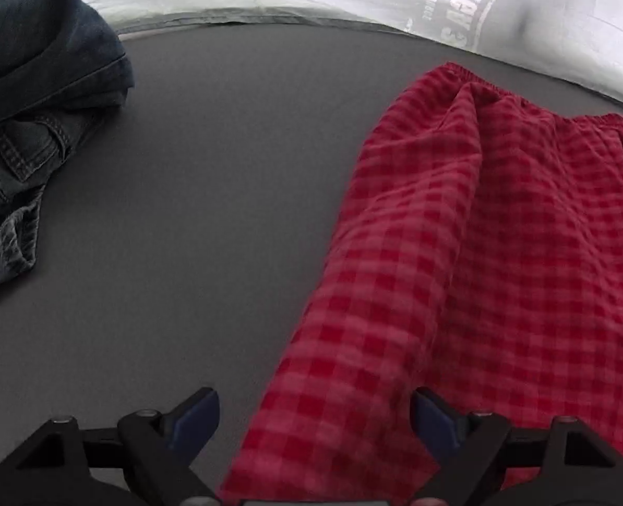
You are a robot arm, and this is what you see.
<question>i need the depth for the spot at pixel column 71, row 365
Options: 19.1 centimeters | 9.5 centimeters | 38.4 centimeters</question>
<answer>19.1 centimeters</answer>
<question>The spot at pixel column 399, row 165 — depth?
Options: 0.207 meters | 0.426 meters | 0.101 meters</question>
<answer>0.207 meters</answer>
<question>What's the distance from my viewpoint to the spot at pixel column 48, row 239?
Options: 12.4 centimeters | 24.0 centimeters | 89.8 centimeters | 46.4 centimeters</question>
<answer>24.0 centimeters</answer>
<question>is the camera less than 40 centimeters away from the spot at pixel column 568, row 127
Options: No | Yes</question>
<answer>Yes</answer>
